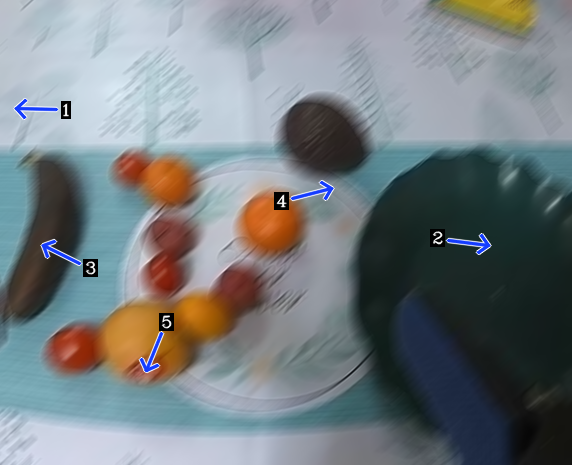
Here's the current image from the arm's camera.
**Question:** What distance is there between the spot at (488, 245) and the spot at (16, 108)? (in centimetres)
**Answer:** 44.2

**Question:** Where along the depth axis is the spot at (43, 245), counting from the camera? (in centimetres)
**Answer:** 29.7

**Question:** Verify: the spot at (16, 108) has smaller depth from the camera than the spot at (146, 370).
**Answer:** No

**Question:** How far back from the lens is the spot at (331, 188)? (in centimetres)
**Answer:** 37.7

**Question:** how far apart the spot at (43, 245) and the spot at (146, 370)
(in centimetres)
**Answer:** 11.9

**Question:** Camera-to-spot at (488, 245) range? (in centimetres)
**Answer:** 35.4

